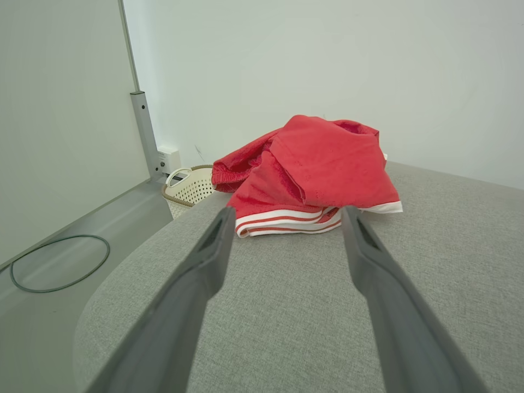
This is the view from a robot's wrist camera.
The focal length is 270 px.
Measured from the camera, the red garment is 0.255 m away.
The width across the red garment works out to 0.165 m.
The distance between the lens and the basket is 0.858 m.
